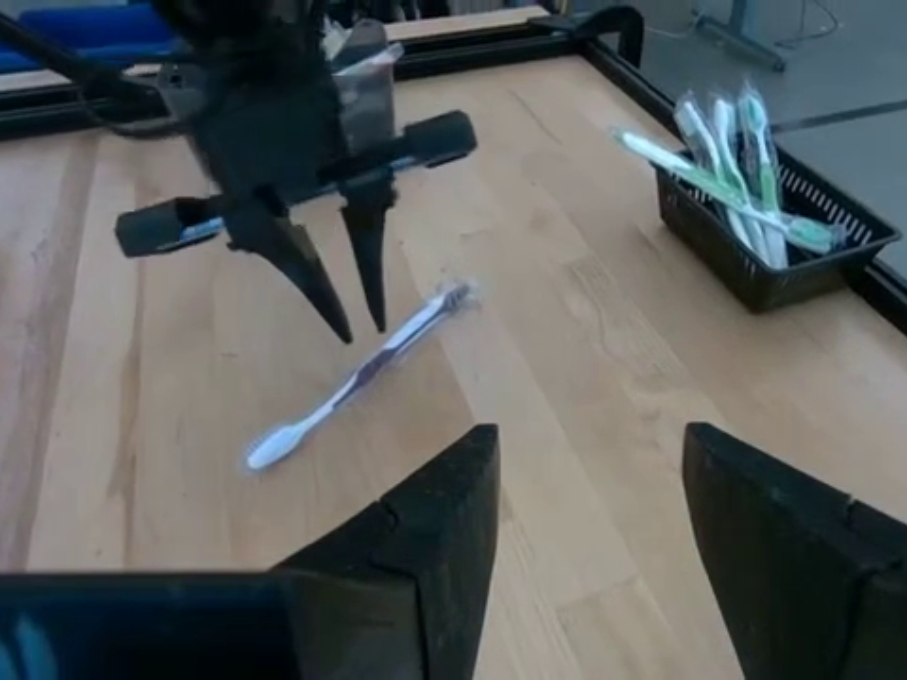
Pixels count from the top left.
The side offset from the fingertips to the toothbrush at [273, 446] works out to 16cm to the left.
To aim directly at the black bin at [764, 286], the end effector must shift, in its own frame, down.
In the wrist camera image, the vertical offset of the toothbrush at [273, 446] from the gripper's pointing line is 12cm down.
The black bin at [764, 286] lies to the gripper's right.
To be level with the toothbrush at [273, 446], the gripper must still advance 20cm.
